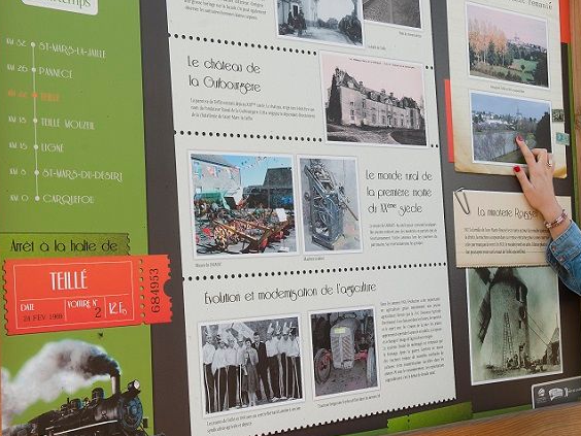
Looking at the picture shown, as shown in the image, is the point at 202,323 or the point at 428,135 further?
the point at 428,135

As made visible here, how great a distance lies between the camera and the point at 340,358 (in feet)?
6.49

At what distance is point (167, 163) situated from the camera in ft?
5.81

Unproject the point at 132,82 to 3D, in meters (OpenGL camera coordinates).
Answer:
(-0.30, 0.26, -1.75)

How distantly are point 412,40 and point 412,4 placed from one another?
9 centimetres

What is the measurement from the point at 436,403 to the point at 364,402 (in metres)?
0.23

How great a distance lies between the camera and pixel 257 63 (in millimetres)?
1908

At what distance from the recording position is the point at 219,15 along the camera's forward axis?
1.87m

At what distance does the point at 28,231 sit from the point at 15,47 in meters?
0.32

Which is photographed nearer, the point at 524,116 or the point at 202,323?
the point at 202,323

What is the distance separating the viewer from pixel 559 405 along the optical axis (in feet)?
7.92

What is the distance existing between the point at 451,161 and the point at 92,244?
0.96 meters

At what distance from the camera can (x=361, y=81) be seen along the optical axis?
2068mm

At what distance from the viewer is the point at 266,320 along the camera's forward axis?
1.87 m

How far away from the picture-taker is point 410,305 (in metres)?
2.11

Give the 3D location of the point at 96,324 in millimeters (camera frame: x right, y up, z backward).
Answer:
(-347, -191, -1667)

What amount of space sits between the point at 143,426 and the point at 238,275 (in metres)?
0.34

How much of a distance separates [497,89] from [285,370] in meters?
0.98

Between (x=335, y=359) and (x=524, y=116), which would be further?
(x=524, y=116)

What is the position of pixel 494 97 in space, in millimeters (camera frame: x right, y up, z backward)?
(539, 319, -2362)

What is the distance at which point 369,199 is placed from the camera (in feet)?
6.73
